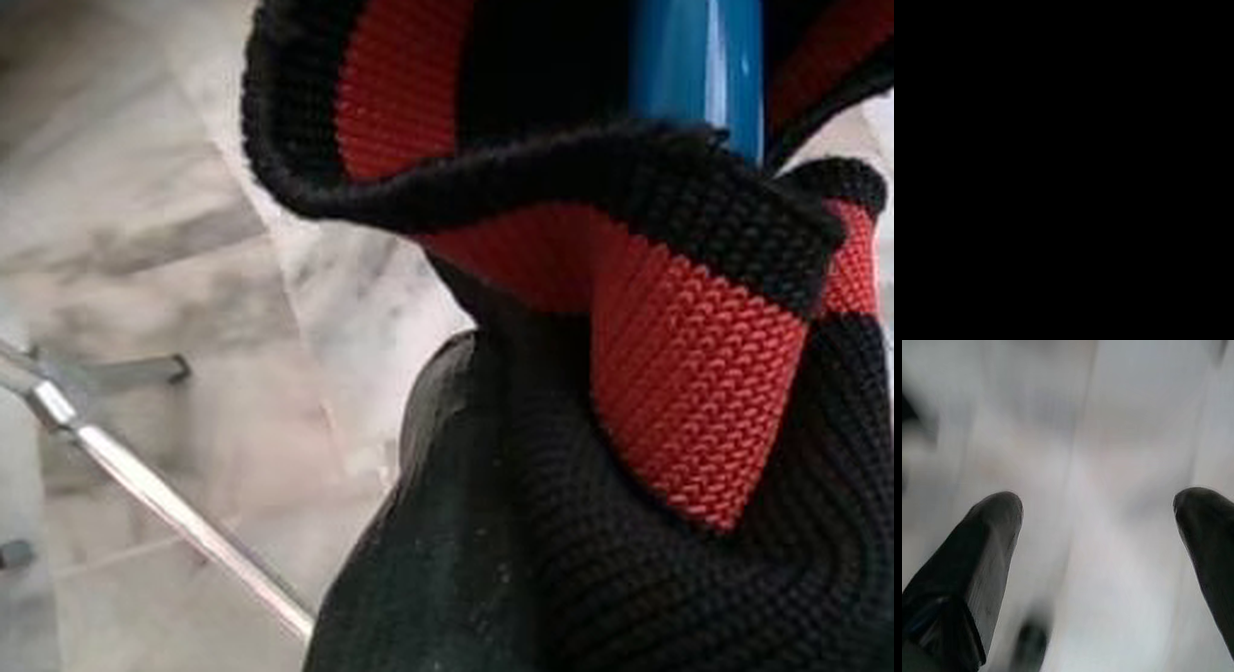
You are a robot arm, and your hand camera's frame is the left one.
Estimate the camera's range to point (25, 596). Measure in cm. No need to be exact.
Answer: 99 cm
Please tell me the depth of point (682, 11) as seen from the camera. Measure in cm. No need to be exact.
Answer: 7 cm
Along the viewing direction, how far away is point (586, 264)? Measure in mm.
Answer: 60 mm
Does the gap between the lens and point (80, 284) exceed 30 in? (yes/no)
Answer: yes
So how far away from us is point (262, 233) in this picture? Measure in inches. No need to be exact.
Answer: 44 in
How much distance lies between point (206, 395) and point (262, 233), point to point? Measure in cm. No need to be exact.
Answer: 20 cm
